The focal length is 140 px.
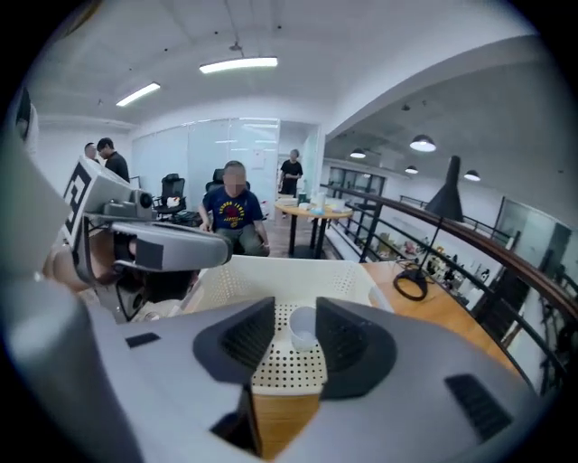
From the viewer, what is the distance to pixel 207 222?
3.787ft

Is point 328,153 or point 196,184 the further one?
point 328,153

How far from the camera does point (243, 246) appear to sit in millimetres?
1184

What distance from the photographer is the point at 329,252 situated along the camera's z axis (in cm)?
207.1

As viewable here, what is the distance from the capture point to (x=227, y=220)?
1171 mm

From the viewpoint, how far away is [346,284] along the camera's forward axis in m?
0.334

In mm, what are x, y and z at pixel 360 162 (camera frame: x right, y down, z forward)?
(2546, -2651, 4642)

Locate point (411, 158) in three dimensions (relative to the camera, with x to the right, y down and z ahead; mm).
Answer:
(4379, -2713, 3814)

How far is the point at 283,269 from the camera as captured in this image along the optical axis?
0.319 meters

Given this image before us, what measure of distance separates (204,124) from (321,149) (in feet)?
9.266

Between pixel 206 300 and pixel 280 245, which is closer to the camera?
pixel 206 300

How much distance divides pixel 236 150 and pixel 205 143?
0.826 meters

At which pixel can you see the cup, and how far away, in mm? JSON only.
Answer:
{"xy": [302, 328], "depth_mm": 272}

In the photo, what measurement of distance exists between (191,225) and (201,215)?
6.705 ft

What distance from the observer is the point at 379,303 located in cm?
21.4

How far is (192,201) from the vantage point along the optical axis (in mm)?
2994

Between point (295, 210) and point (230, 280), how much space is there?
1118 mm

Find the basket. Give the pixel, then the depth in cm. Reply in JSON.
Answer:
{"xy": [225, 280], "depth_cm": 31.1}

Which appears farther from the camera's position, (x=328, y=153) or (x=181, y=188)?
(x=328, y=153)
